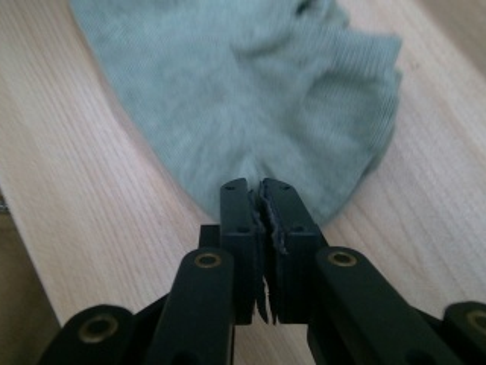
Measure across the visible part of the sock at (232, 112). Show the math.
Actual size ≈ 9.4 cm
Opposite edges: (128, 112), (395, 112)
Size in the image = 395 - 128 = 267 px
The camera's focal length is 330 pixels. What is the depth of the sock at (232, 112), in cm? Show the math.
Distance = focal length * actual size / size in the image = 330 * 9.4 / 267 = 11.6 cm
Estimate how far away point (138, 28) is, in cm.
12.4
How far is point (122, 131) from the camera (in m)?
0.130
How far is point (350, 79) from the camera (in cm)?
10.4
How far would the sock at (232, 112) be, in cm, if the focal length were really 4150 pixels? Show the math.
Distance = focal length * actual size / size in the image = 4150 * 9.4 / 267 = 146.1 cm
